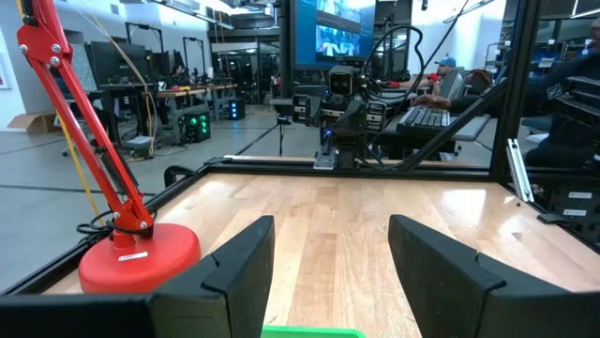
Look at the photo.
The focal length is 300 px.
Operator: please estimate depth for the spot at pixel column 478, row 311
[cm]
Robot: 6.0cm
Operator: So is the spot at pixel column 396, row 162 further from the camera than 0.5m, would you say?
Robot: yes
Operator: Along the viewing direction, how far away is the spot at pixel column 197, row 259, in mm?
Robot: 417mm
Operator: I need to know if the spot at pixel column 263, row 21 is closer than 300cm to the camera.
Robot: no
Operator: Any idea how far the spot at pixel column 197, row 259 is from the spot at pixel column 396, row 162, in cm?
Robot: 57.3cm
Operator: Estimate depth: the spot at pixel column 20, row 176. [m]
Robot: 3.409m
